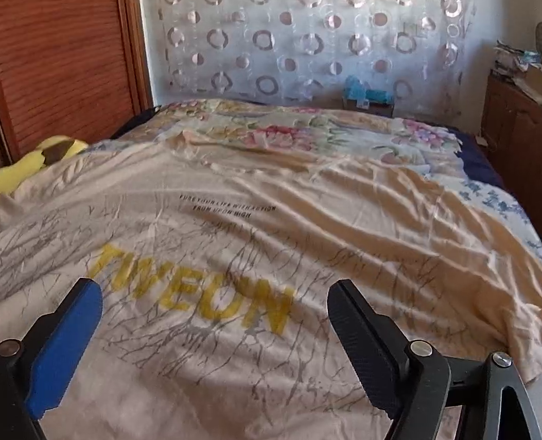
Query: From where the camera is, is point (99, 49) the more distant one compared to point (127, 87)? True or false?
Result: false
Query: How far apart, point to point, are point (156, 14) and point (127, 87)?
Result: 1.10 m
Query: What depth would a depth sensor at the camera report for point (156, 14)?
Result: 1.88 m
